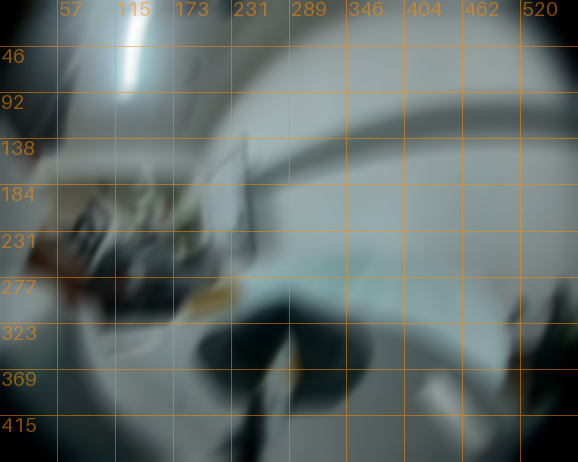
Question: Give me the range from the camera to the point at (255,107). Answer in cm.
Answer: 121.8cm

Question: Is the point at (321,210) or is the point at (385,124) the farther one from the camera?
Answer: The point at (321,210)

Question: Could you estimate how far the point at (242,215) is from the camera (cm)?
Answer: 116.9cm

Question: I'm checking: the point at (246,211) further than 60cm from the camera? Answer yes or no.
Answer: Yes

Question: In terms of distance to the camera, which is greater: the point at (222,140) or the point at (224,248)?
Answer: The point at (224,248)

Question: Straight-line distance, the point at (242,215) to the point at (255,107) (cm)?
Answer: 119.5cm

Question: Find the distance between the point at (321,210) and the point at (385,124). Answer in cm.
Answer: 69.5cm

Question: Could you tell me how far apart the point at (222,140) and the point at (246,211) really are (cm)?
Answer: 150.4cm

